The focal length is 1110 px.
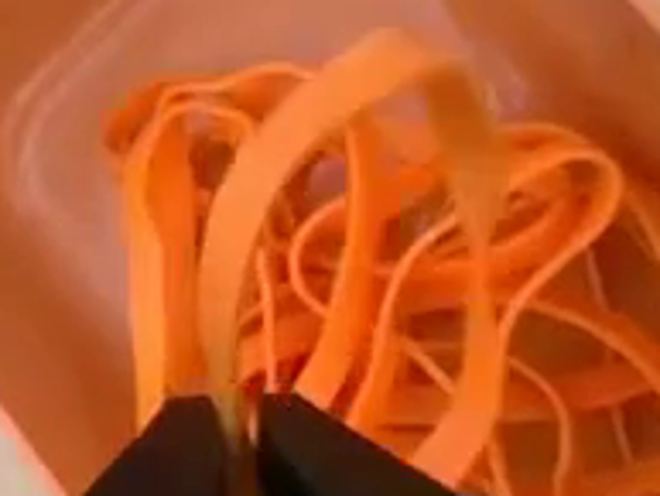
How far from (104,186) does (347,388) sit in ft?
0.199

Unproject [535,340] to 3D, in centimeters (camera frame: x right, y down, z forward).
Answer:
(3.0, 1.4, 17.3)

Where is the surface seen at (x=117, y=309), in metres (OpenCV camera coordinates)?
(-0.037, 0.011, 0.191)

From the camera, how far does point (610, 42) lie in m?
0.143

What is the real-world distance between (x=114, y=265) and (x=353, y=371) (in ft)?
0.178

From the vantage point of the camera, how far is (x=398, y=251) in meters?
0.161

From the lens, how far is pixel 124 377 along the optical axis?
0.619ft

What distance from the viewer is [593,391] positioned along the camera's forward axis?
0.169 meters

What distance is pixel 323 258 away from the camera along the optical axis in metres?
0.168

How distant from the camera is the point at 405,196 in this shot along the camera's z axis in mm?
163

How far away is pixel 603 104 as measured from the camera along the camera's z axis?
0.169m

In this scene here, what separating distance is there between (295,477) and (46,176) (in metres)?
0.117

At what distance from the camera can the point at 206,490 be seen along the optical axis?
0.082 m

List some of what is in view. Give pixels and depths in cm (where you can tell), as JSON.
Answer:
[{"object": "orange basket", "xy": [405, 261], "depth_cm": 15.8}, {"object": "orange band", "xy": [179, 278]}]
